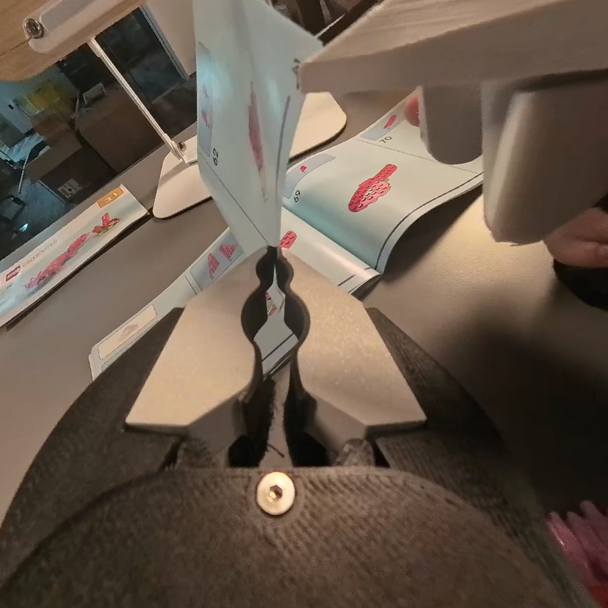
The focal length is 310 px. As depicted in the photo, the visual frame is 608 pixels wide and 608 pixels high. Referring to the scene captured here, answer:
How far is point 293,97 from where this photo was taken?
8.2cm

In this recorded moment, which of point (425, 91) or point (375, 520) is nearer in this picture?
point (375, 520)

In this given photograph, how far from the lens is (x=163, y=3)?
2.663 m

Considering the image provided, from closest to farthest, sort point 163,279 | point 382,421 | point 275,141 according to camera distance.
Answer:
point 382,421 < point 275,141 < point 163,279

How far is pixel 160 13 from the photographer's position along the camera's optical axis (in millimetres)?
2692

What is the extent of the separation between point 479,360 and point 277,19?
0.150m

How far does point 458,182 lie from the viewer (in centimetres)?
19.8

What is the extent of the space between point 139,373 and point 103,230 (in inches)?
13.81

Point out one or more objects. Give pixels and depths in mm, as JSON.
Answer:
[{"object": "open light-blue instruction booklet", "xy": [370, 199], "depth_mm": 201}]

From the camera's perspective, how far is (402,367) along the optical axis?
81mm

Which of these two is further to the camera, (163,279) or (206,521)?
(163,279)

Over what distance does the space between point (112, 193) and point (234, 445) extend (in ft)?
1.306

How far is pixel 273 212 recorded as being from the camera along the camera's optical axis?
11.6 centimetres

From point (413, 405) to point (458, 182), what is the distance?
0.577ft

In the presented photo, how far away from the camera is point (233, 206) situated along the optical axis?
14.7cm

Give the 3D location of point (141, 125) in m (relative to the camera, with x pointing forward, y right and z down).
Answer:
(2.193, -1.249, -1.380)

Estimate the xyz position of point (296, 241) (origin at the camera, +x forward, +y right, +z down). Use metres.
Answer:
(0.216, -0.007, -0.045)

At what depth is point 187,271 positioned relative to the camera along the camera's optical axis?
252mm
